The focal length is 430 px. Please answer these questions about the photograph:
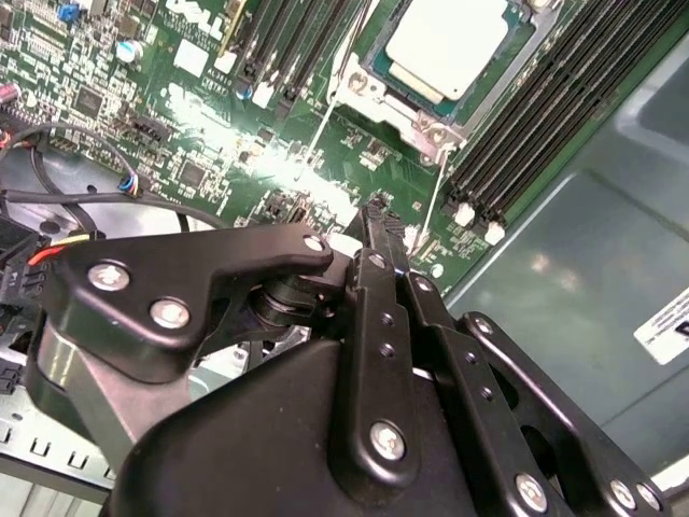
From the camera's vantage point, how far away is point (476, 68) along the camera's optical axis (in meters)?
0.19

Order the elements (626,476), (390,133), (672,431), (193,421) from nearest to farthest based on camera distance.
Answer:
(193,421) < (626,476) < (672,431) < (390,133)

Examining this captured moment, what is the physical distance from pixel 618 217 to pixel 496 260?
0.07 meters

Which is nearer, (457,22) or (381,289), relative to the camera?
(381,289)

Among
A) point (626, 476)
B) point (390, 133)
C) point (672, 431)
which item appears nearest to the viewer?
point (626, 476)

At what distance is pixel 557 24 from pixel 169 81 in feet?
0.59

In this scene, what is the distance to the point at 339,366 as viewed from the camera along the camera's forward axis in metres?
0.08

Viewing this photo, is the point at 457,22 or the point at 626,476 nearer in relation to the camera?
the point at 626,476

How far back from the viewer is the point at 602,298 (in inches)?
6.49

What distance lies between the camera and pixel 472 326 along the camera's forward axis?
4.67 inches

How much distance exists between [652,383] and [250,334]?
12.5 centimetres

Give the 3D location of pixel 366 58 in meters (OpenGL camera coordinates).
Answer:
(0.011, 0.090, -0.194)

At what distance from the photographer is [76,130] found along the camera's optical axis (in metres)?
0.21

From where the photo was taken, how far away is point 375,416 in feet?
0.22

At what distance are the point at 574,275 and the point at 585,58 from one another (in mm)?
100

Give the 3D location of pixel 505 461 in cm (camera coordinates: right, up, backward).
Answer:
(2.7, -3.4, -7.0)

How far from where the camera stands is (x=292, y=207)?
0.754 feet

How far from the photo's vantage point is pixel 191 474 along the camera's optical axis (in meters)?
0.05

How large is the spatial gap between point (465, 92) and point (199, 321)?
0.574 feet

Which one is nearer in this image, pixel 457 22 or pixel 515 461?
pixel 515 461

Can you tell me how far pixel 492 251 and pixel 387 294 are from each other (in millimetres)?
156

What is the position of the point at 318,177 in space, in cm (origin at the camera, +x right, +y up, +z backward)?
(-1.3, 4.2, -22.6)

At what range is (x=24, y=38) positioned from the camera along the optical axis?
0.637 feet
